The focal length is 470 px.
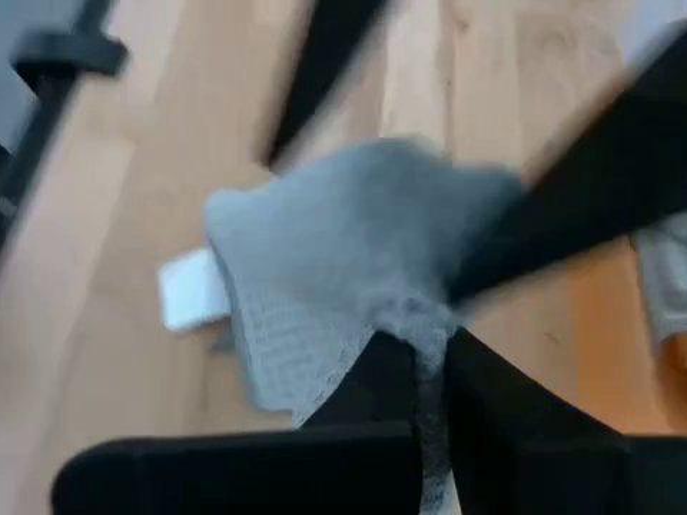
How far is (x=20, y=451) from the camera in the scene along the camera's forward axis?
216 mm

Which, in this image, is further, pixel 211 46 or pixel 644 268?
pixel 211 46

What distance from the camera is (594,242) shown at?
0.223 ft

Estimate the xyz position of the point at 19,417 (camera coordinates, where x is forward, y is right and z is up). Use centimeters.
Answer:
(22.1, -14.4, -7.1)

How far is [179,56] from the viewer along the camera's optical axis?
30.9cm

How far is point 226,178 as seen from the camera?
0.899 feet

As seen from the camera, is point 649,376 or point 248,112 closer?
point 649,376

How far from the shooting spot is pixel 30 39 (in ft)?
0.995

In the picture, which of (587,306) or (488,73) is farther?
(488,73)

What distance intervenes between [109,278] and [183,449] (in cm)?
23.8

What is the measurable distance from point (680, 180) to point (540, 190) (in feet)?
0.080

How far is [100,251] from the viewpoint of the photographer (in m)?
0.254

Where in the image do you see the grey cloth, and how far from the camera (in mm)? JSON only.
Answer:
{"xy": [334, 265], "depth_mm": 116}

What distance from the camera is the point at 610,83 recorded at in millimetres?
314

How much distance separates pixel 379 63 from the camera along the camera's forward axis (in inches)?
12.34

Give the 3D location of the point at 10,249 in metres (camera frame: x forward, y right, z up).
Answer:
(0.254, -0.169, 0.004)

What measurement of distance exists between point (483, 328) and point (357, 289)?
157 millimetres

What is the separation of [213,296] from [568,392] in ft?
0.609
